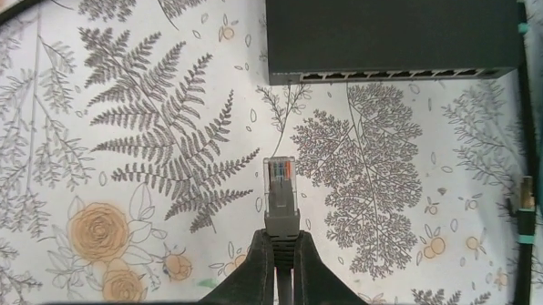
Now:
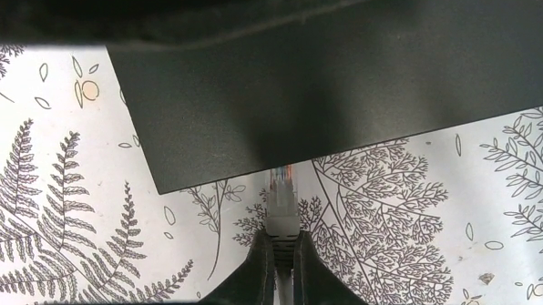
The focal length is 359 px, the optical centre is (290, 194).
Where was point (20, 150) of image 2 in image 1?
[170, 58]
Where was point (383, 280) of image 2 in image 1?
[379, 182]
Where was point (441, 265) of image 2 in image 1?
[415, 177]
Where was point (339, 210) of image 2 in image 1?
[359, 131]
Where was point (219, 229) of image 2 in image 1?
[282, 130]
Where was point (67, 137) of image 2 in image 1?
[204, 56]
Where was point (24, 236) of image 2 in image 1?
[148, 113]
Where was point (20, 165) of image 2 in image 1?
[166, 66]
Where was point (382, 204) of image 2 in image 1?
[384, 131]
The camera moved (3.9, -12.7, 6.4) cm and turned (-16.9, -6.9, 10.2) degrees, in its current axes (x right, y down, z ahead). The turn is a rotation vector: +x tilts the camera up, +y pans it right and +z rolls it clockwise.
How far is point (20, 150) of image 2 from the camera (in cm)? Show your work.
In image 1: (170, 58)
Lens distortion: small
Corrected for the turn = (170, 58) rotated by (16.9, 6.9, -10.2) degrees = (166, -49)
Disparity in y = -49 − 150 = -199 px
Pixels from centre = -49 − 194 = -243 px
Depth = (focal length × move down − pixels from centre × move ahead) / disparity = (359 × (-12.7) − (-243) × 6.4) / (-199) = (-4559.3 − (-1555.2)) / (-199) = -3004.1 / (-199) = 15.1 cm
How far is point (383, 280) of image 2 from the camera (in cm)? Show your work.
In image 1: (379, 182)
Lens distortion: small
Corrected for the turn = (379, 182) rotated by (16.9, 6.9, -10.2) degrees = (420, 47)
Disparity in y = 47 − 280 = -233 px
Pixels from centre = 47 − 194 = -147 px
Depth = (focal length × move down − pixels from centre × move ahead) / disparity = (359 × (-12.7) − (-147) × 6.4) / (-233) = (-4559.3 − (-940.8)) / (-233) = -3618.5 / (-233) = 15.5 cm
